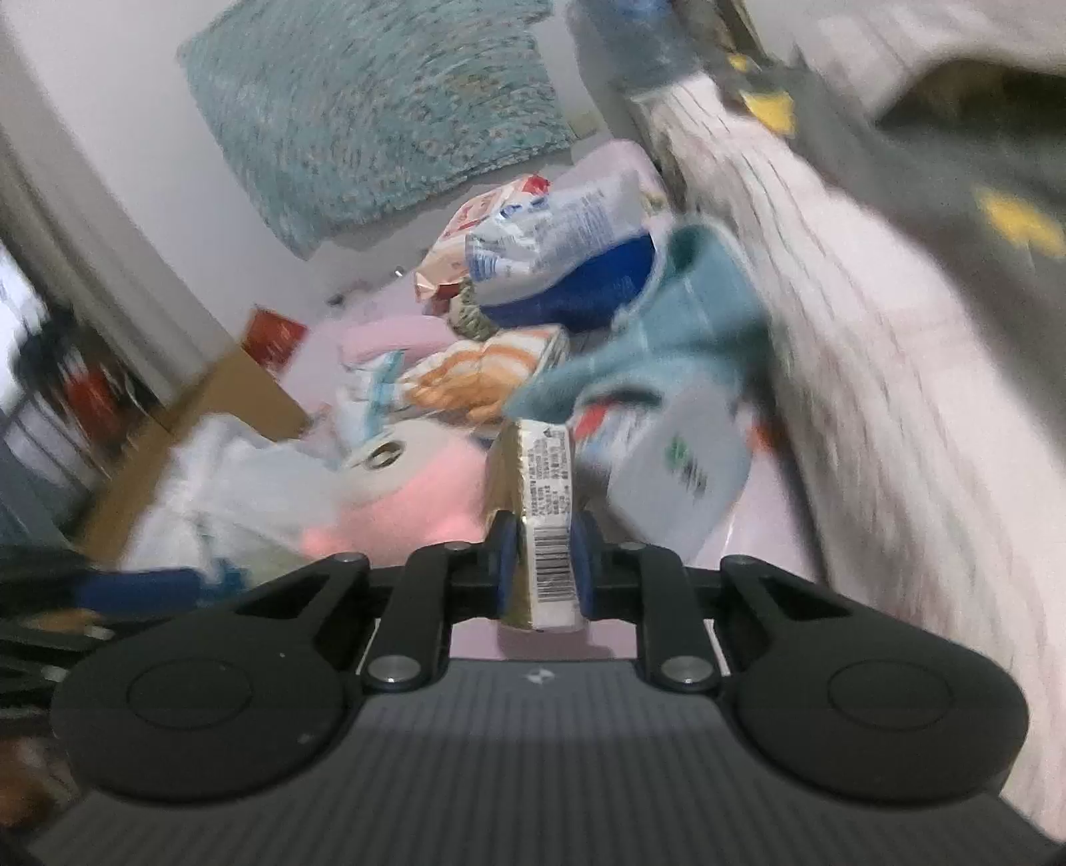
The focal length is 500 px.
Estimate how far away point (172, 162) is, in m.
1.412
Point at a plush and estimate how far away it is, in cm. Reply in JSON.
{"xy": [414, 500], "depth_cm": 22.0}
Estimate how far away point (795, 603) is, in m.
0.073
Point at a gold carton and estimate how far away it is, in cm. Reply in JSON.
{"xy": [543, 507], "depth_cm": 12.8}
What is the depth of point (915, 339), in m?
0.127
